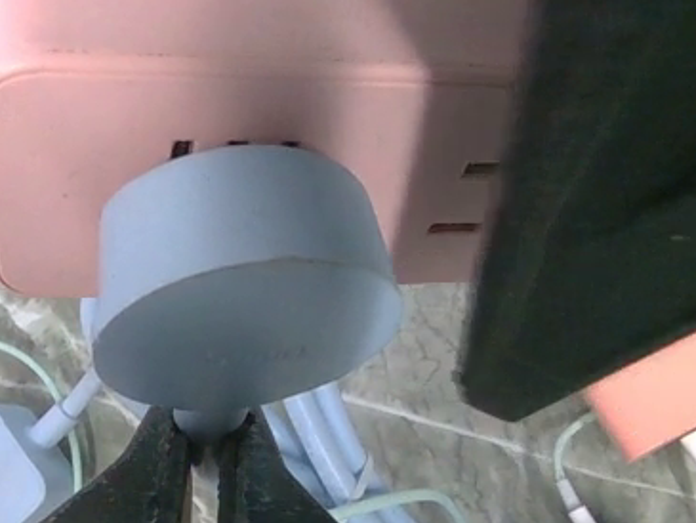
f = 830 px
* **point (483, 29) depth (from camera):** 100 mm
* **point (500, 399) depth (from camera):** 105 mm
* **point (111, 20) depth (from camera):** 86 mm
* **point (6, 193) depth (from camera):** 91 mm
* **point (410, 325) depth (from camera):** 287 mm
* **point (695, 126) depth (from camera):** 74 mm
